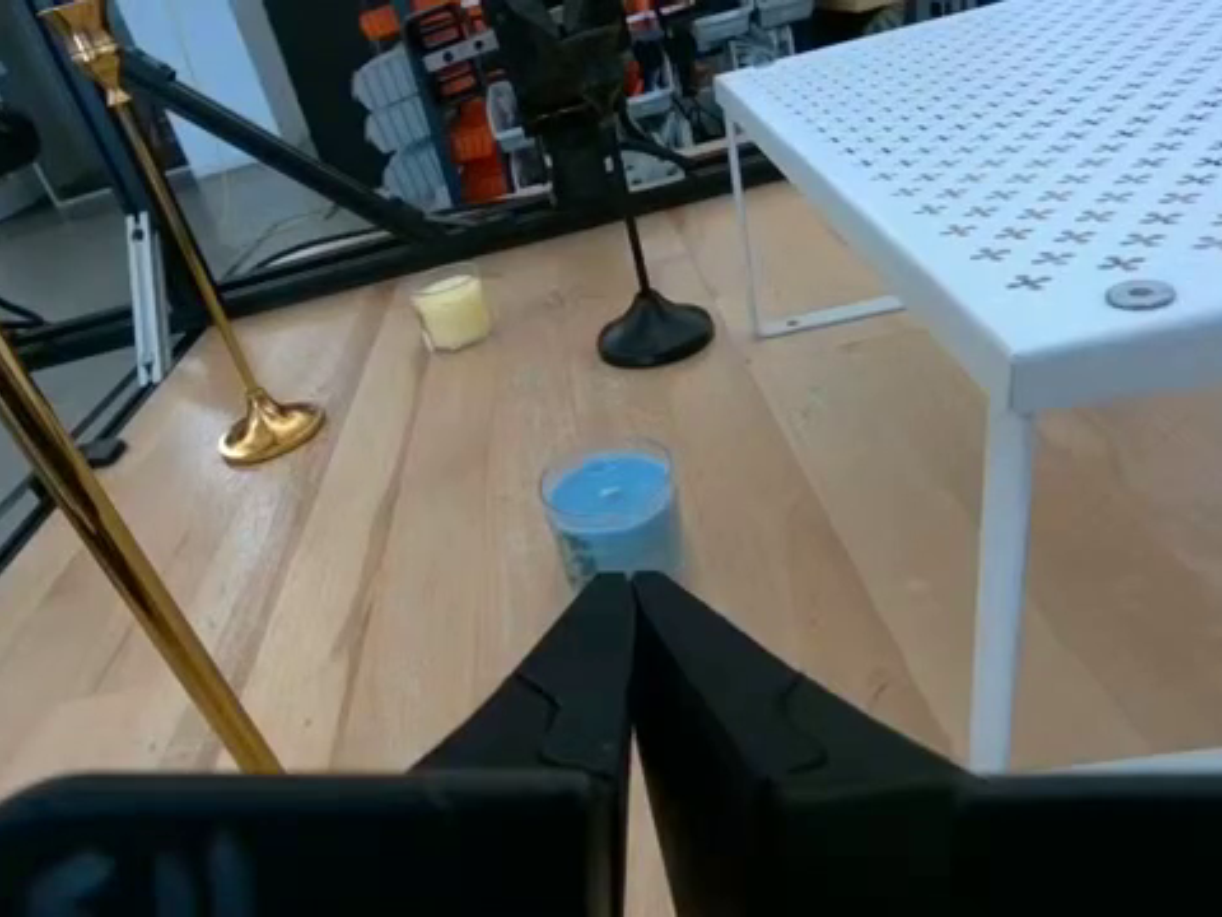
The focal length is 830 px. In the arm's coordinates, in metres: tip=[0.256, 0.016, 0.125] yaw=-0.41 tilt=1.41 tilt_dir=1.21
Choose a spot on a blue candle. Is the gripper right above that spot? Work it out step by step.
Blue candle: pixel (607, 492)
Spot straight below the gripper: below the image
Gap right in the image: about -0.012 m
Gap up in the image: about 0.176 m
Image right, in the arm's axes = (cos(yaw), sin(yaw)) = (cos(-0.41), sin(-0.41)) = (0.917, -0.399)
Image up, in the arm's axes = (-sin(yaw), cos(yaw)) = (0.399, 0.917)
Move = gap right * image right + gap up * image up = -0.012 * (0.917, -0.399) + 0.176 * (0.399, 0.917) = (0.059, 0.166) m
Target = tip + move = (0.256, 0.016) + (0.059, 0.166) = (0.315, 0.182) m
Distance to move = sqrt(0.059^2 + 0.166^2) = 0.176 m
Lined up (within 0.02 m)? 0.176 >= 0.02, so no
